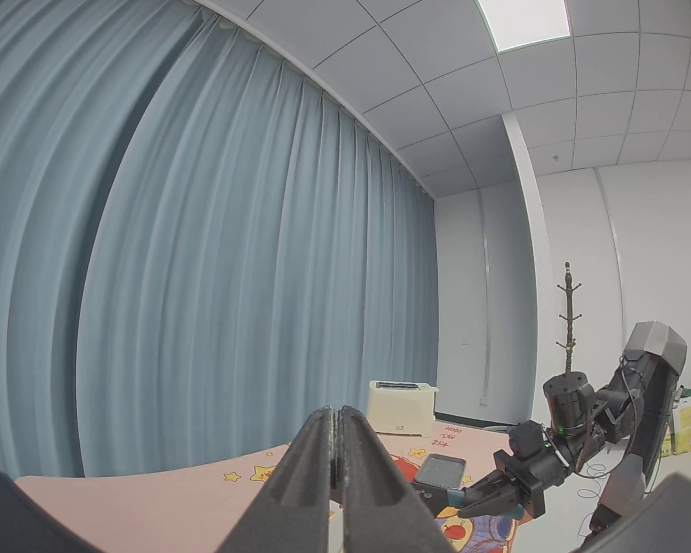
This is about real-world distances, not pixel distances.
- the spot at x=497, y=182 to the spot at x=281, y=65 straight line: 277 centimeters.
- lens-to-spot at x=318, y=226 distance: 146 centimeters.
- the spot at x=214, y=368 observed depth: 91 centimeters.
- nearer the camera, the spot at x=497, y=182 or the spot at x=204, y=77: The spot at x=204, y=77.
